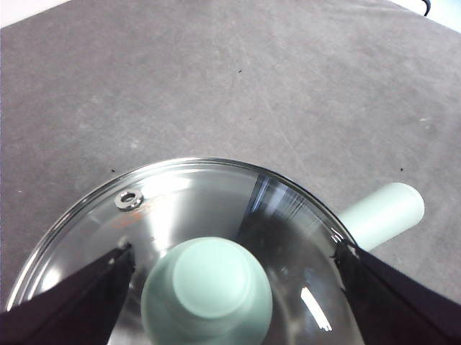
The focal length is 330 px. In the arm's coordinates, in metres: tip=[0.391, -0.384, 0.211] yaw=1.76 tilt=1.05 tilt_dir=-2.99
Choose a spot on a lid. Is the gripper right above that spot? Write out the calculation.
Lid: pixel (166, 204)
Going straight down, the gripper lands at: (238, 251)
Offset right in the image ≈ -0.035 m
Offset up in the image ≈ 0.036 m
Image right, in the arm's axes = (cos(yaw), sin(yaw)) = (cos(1.76), sin(1.76)) = (-0.188, 0.982)
Image up, in the arm's axes = (-sin(yaw), cos(yaw)) = (-0.982, -0.188)
Move = offset right × image right + offset up × image up = -0.035 × (-0.188, 0.982) + 0.036 × (-0.982, -0.188) = (-0.029, -0.041) m
Goal = tip + move = (0.391, -0.384) + (-0.029, -0.041) = (0.362, -0.425) m
Distance to move = √((-0.029)² + (-0.041)²) = 0.050 m
Lined up (within 0.02 m)? 0.050 ≥ 0.02, so no
